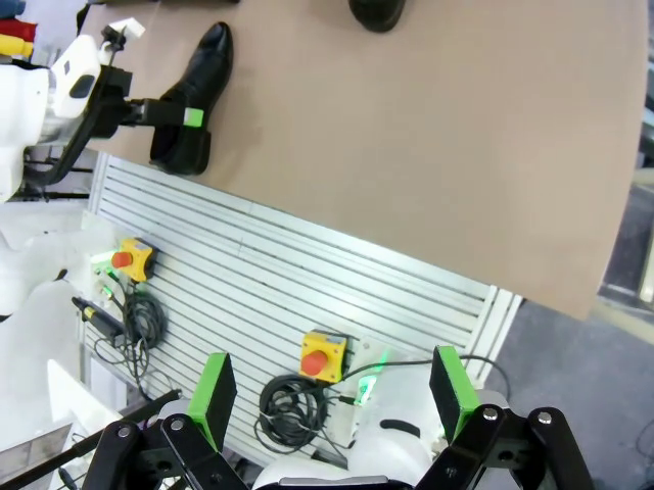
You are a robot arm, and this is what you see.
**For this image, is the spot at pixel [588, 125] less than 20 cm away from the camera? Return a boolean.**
false

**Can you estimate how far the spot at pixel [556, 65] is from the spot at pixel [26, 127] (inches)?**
They're about 25.6 in apart.

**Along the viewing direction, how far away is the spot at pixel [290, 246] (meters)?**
0.702 m, roughly.

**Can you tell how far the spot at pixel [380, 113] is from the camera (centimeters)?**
48.9 cm from the camera.

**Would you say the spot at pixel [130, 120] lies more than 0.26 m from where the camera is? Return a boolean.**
true

